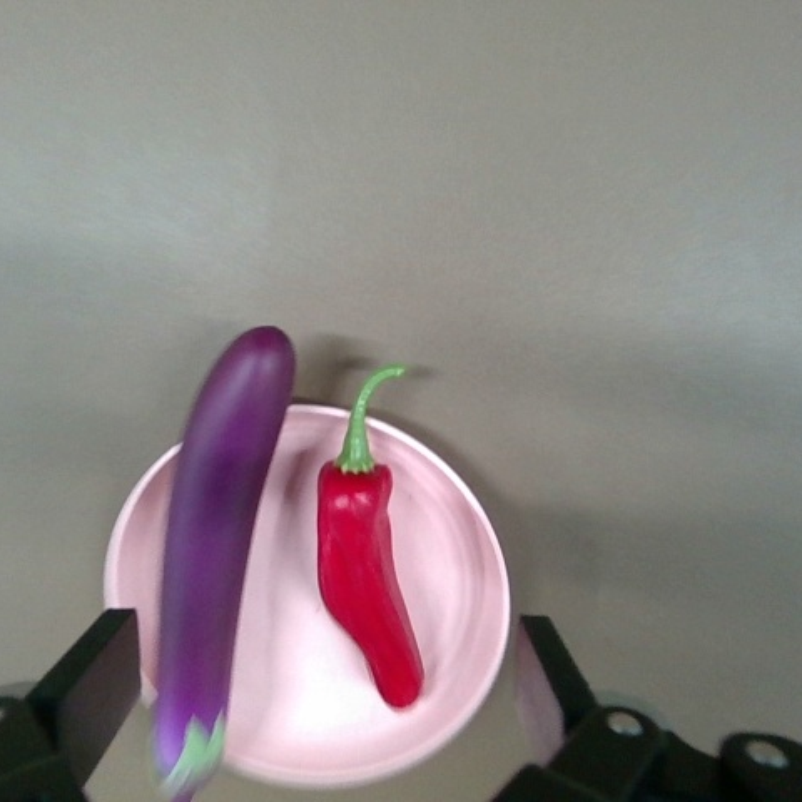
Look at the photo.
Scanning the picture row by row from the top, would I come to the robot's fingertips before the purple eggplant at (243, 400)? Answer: nope
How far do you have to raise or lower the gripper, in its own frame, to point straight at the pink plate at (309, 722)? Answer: 11.8 cm down
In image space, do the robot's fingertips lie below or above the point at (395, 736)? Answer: above
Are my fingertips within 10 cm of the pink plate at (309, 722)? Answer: nope
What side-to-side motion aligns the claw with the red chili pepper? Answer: 0.5 cm to the right
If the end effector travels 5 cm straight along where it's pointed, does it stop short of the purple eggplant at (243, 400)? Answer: yep
